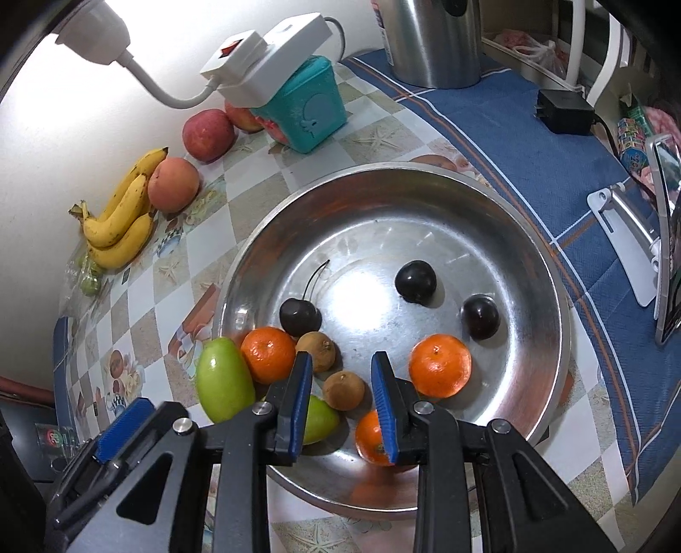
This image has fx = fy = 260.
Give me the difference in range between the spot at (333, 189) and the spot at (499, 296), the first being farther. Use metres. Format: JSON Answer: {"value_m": 0.032}
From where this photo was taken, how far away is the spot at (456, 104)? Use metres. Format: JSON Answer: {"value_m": 0.210}
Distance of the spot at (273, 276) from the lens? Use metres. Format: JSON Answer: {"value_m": 0.198}
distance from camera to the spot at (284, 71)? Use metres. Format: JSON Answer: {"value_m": 0.150}
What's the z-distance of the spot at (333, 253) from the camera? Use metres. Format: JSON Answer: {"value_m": 0.197}
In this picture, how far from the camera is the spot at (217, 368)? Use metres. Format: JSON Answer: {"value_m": 0.131}
